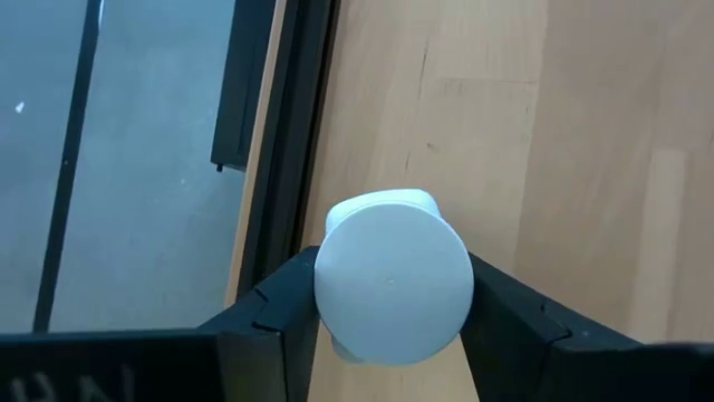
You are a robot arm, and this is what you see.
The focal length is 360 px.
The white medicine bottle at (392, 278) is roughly 3.7 cm across.
